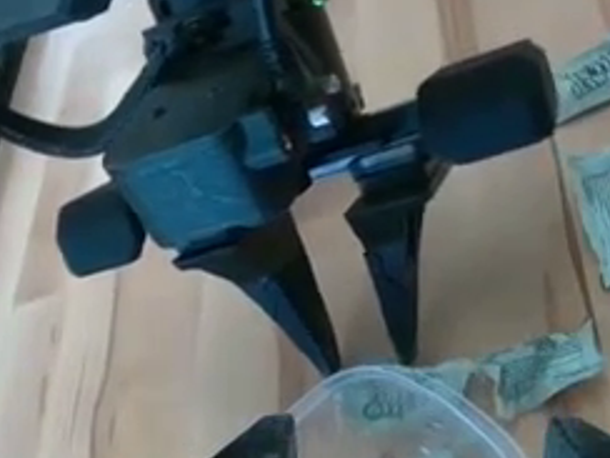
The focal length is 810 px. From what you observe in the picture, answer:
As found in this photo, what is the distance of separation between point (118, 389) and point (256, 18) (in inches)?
7.81

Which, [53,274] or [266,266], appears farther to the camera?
[53,274]

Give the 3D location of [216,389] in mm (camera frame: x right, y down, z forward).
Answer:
(-39, 71, 353)

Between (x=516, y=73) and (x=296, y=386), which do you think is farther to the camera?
(x=296, y=386)

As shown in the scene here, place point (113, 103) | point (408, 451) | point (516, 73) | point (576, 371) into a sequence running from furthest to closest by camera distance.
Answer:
1. point (113, 103)
2. point (408, 451)
3. point (576, 371)
4. point (516, 73)

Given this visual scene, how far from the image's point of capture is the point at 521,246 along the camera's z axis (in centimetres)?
31.9

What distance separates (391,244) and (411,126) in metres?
0.041

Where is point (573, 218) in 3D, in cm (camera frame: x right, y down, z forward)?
(10.6, -0.4, 31.5)

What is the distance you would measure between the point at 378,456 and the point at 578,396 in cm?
7.6

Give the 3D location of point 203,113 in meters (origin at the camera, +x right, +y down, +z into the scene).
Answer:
(-0.028, -0.032, 0.233)

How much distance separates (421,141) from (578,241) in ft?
0.283

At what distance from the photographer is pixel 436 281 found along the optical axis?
330 millimetres

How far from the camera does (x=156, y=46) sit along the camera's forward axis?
0.277 meters

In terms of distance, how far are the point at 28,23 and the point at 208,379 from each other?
190 mm

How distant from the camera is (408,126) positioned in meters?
0.274

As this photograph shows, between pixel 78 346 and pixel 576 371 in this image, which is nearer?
pixel 576 371

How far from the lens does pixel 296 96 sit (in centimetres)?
23.9

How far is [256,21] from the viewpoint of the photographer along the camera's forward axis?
26.4 centimetres

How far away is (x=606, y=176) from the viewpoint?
1.017ft

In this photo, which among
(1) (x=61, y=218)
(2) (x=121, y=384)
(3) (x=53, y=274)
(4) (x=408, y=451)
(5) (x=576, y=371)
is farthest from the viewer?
(3) (x=53, y=274)

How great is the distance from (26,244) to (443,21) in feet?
0.878

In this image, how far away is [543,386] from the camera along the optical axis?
27.2cm

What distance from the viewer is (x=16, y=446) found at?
0.393 m
